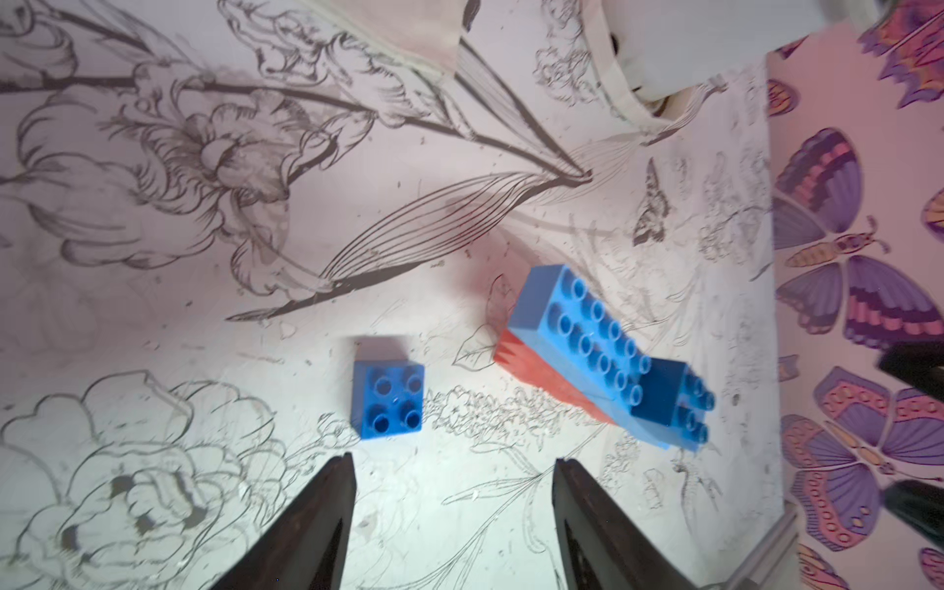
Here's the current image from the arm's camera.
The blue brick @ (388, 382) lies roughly 71 mm from the fingertips.
